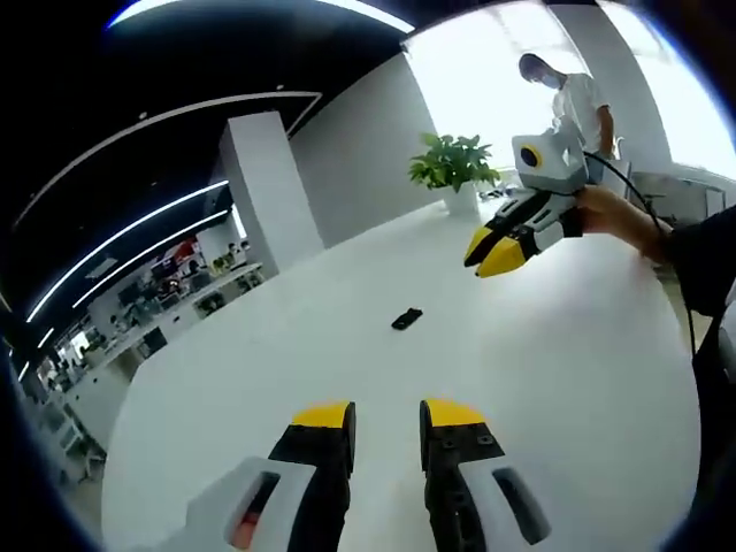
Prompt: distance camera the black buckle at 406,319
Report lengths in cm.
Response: 31.4 cm

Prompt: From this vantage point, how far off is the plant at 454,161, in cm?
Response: 80.2 cm

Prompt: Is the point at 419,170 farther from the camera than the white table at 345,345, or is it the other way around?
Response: the point at 419,170

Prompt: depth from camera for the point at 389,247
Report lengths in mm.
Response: 751 mm

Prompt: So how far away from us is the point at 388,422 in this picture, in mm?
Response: 177 mm

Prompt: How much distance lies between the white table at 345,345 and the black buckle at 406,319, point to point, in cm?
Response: 8.6 cm

